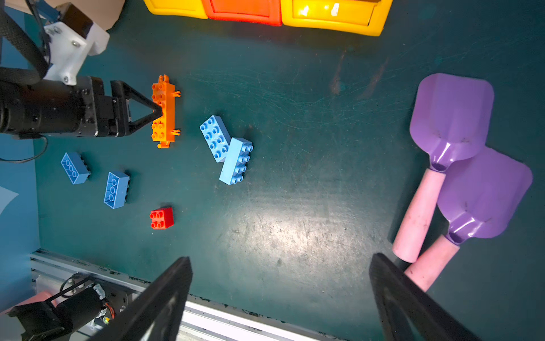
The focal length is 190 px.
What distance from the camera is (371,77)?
0.242m

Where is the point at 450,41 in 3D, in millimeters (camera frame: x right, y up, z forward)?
(198, 123, 214)

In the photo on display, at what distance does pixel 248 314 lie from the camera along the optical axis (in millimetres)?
322

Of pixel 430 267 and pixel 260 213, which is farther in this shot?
pixel 260 213

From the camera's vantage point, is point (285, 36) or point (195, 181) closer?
point (285, 36)

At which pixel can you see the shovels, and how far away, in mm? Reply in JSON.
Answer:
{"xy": [451, 112], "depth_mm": 201}

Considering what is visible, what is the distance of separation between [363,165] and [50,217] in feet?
2.502

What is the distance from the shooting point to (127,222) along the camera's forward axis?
405mm

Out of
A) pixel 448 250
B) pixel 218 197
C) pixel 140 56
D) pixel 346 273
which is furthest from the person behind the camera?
pixel 140 56

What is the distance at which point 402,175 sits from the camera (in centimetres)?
23.5

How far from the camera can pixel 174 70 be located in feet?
1.129

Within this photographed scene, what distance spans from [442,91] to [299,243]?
0.247 meters

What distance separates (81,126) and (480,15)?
1.534 feet

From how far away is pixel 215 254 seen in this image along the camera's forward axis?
33.5 centimetres

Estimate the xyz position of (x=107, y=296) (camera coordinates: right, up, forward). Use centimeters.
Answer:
(-35.8, -28.0, 41.3)

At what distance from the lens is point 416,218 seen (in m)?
0.210

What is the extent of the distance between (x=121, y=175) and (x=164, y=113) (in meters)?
0.164

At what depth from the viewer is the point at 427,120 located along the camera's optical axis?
8.17 inches
